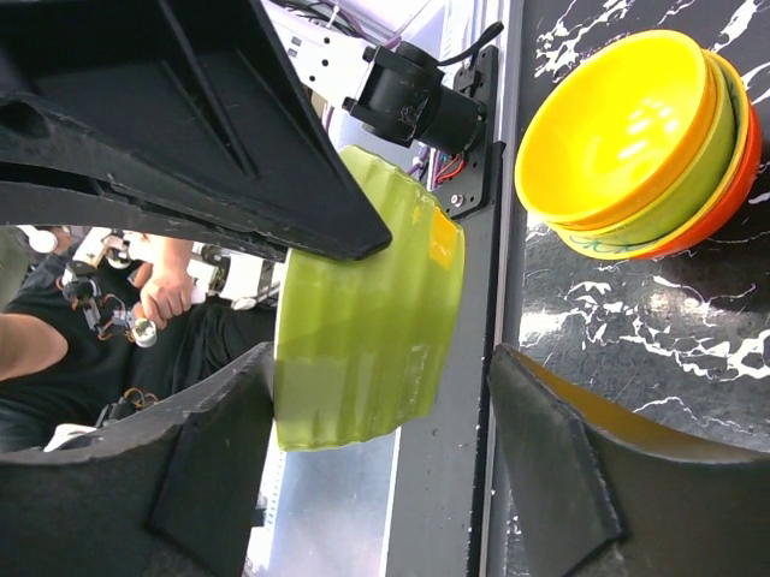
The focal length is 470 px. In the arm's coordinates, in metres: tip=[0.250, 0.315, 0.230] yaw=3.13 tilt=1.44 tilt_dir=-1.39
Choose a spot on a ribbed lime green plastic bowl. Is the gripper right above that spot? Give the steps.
Ribbed lime green plastic bowl: pixel (362, 313)
Going straight down, the gripper lands at: (715, 428)
Offset right in the image ≈ 0.021 m (as if seen from straight overhead; perspective puts the point's pixel left of the landing spot)
Offset up in the image ≈ 0.001 m
Image right, in the arm's axes = (cos(yaw), sin(yaw)) = (cos(3.13), sin(3.13)) = (-1.000, 0.012)
Image up, in the arm's axes = (-sin(yaw), cos(yaw)) = (-0.012, -1.000)
Move = offset right × image right + offset up × image up = 0.021 × (-1.000, 0.012) + 0.001 × (-0.012, -1.000) = (-0.021, -0.001) m
New position = tip + move = (0.250, 0.315) + (-0.021, -0.001) = (0.229, 0.314) m
Distance to move = √((-0.021)² + (-0.001)²) = 0.021 m
Lined up (within 0.02 m)? 0.021 ≥ 0.02, so no
